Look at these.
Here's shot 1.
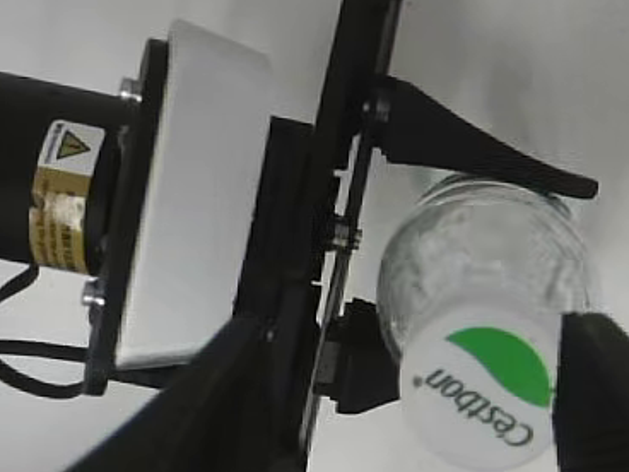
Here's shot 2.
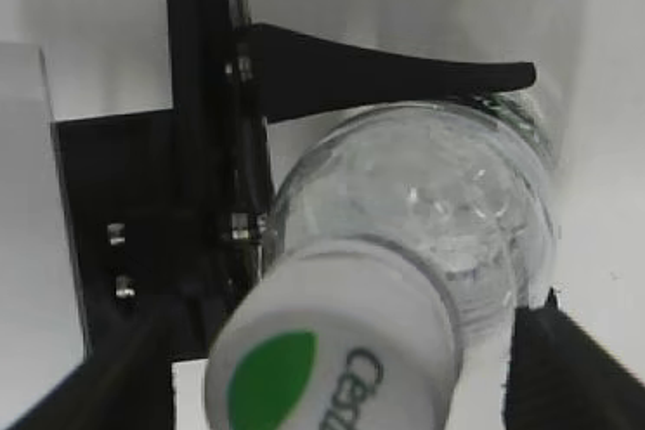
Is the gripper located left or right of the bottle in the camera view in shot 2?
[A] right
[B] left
[B] left

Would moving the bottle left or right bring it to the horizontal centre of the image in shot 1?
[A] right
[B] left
[B] left

